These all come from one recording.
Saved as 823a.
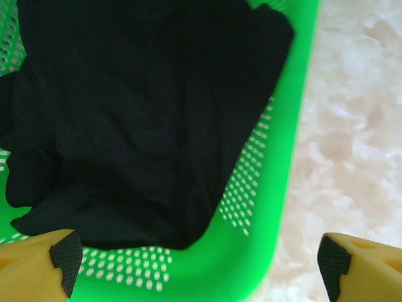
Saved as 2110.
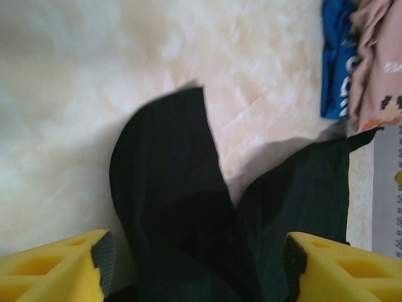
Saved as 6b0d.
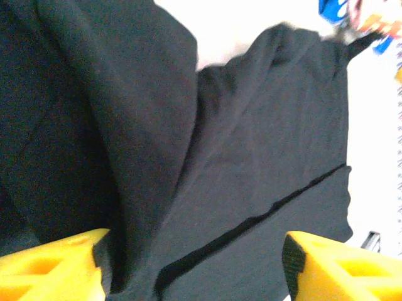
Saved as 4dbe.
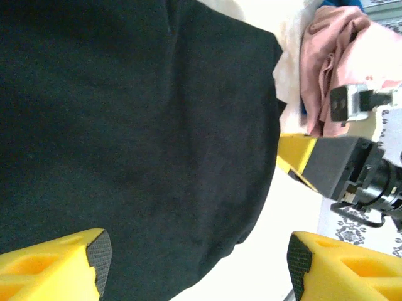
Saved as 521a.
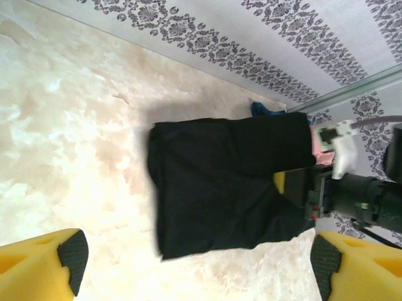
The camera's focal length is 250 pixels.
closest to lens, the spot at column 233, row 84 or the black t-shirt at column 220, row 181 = black t-shirt at column 220, row 181
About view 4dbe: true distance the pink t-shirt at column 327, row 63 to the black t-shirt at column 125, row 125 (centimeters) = 36.8
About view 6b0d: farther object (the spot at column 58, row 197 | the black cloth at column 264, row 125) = black cloth at column 264, row 125
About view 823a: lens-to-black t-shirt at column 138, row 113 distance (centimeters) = 21.1
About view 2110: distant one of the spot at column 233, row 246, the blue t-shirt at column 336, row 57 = blue t-shirt at column 336, row 57
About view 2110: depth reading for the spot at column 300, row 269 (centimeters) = 8.0
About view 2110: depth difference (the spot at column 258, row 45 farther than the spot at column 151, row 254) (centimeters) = 12.5
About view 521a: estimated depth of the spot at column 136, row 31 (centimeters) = 41.0
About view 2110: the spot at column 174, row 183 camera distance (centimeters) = 18.9
